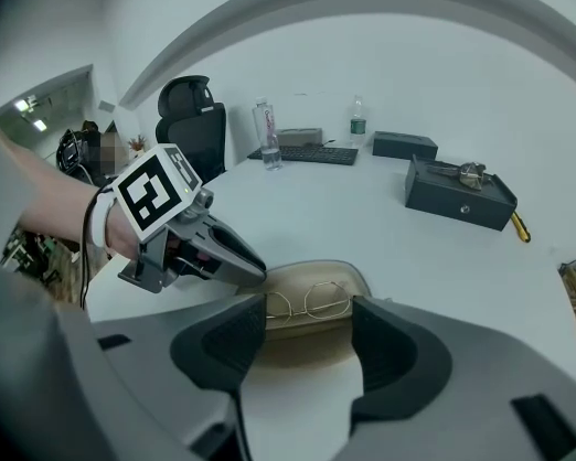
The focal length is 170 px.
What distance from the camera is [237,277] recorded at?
19.6 centimetres

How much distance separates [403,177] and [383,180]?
0.233ft

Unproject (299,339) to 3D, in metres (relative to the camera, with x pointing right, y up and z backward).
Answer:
(0.010, -0.125, -0.176)

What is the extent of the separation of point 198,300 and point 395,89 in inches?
34.40

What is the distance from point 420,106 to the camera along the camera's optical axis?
0.421m

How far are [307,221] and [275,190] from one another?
15.9cm

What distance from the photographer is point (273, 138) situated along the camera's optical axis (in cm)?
47.6

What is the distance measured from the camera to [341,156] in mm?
516

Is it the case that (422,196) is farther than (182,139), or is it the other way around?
(182,139)

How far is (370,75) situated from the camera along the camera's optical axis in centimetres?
44.3

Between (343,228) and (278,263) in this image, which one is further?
(343,228)

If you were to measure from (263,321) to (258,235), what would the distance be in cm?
23.2

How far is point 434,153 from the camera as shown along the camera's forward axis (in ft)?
1.356

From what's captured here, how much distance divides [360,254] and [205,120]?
0.893 metres

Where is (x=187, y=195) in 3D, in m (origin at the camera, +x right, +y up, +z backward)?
(-0.091, 0.029, -0.139)

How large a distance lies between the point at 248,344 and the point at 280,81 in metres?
0.936

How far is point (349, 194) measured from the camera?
14.61 inches

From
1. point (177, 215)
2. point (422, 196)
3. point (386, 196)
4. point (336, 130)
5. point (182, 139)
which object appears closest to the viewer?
point (177, 215)

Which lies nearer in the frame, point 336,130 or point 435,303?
point 435,303

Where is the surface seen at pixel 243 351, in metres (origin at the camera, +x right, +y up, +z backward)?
(-0.023, -0.060, -0.074)

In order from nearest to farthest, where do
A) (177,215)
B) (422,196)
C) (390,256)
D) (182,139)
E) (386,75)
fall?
(177,215) → (390,256) → (422,196) → (386,75) → (182,139)

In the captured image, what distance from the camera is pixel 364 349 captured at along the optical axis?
73mm

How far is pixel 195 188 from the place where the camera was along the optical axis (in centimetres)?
17.3
